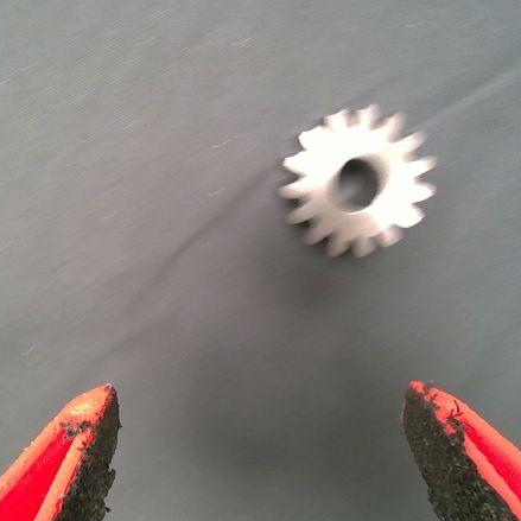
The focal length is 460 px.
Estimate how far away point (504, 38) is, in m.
0.14
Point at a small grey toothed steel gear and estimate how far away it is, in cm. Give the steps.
Location: (349, 135)
Edge pixels: (332, 115), (382, 246)
Apparent size = √((382 - 332)² + (246 - 115)²) = 140 px
Physical size ≈ 4.0 cm
Distance = focal length · physical size / apparent size = 460 · 4.0 / 140 = 13.1 cm
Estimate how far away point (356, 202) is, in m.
0.14
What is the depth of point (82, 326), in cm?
16.4
